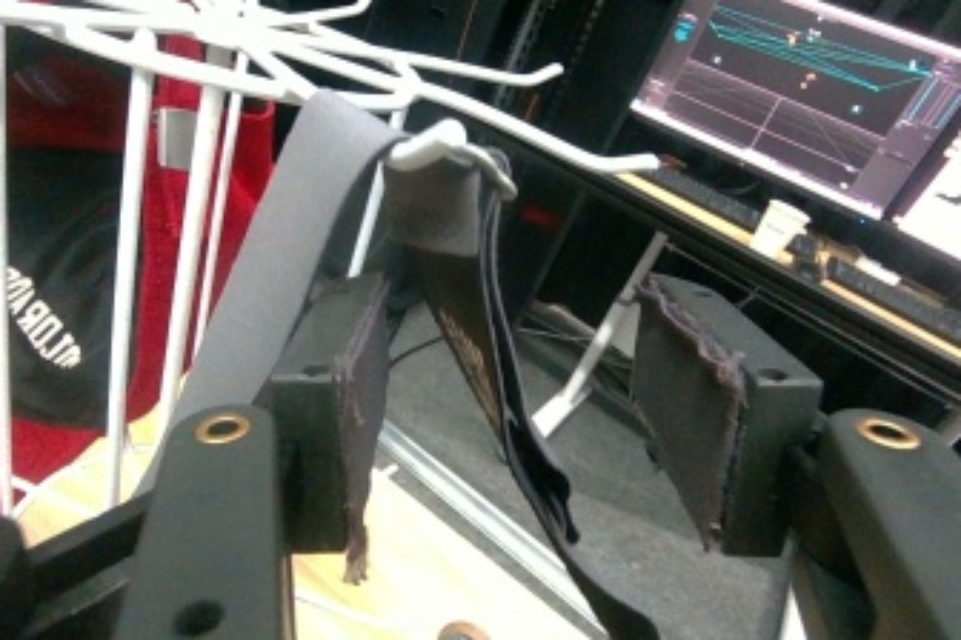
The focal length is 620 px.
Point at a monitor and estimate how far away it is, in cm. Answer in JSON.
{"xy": [802, 90], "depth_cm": 132.1}
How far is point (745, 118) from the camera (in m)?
1.385
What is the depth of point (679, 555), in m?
1.452
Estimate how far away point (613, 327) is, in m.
1.646
